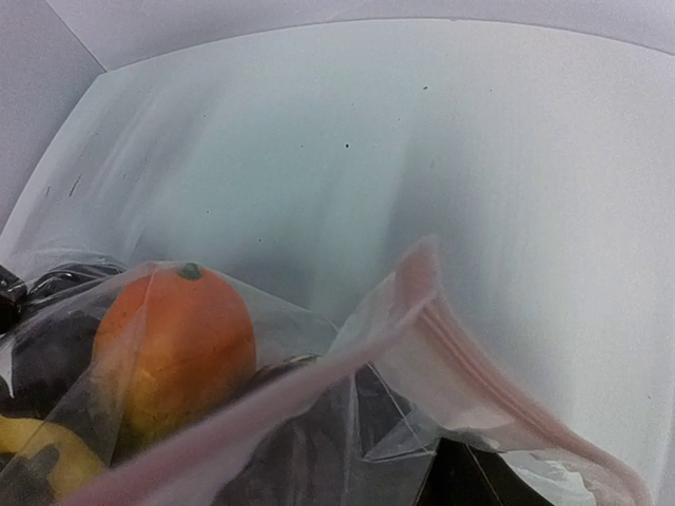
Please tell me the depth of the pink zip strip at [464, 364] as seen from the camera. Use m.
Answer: Approximately 0.134 m.
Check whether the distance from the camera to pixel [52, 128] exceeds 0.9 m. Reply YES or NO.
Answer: NO
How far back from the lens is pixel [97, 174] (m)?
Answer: Pixel [97, 174] sits about 0.276 m away.
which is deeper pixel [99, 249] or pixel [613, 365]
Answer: Pixel [99, 249] lies farther out.
